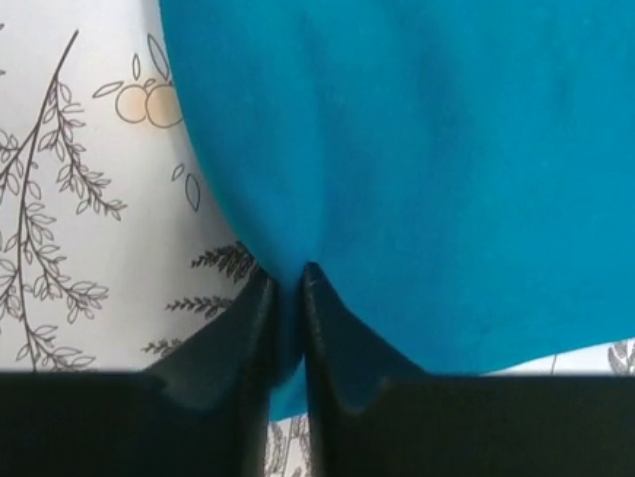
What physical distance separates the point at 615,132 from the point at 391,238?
0.250 feet

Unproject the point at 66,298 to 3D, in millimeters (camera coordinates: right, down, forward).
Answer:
(-61, 15, 138)

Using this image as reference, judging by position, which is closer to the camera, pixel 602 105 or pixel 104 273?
pixel 104 273

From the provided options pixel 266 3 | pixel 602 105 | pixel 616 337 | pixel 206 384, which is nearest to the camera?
pixel 206 384

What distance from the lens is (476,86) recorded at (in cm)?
15.0

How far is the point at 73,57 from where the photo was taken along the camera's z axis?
0.12 m

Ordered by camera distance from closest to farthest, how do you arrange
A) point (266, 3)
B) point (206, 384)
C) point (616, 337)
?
1. point (206, 384)
2. point (266, 3)
3. point (616, 337)

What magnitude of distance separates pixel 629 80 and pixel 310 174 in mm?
101

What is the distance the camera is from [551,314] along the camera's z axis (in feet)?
0.58

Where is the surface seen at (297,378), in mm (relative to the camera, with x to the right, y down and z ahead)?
(-6, 37, 153)

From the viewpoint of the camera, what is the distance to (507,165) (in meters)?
0.16

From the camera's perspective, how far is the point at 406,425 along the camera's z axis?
0.109 feet

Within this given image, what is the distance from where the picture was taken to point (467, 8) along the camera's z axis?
0.470ft

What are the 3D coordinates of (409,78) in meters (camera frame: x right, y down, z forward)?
(0.023, -0.041, 0.144)

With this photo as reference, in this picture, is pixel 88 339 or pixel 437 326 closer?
pixel 88 339

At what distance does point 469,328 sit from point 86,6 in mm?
132

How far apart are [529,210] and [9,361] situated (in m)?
0.14

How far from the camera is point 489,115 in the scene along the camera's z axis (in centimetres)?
15.4

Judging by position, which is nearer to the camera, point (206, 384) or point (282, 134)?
point (206, 384)

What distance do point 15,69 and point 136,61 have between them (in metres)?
0.03

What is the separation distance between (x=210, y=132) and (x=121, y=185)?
0.082 feet

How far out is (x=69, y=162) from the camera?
129 millimetres

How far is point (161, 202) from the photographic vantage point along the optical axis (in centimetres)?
13.9
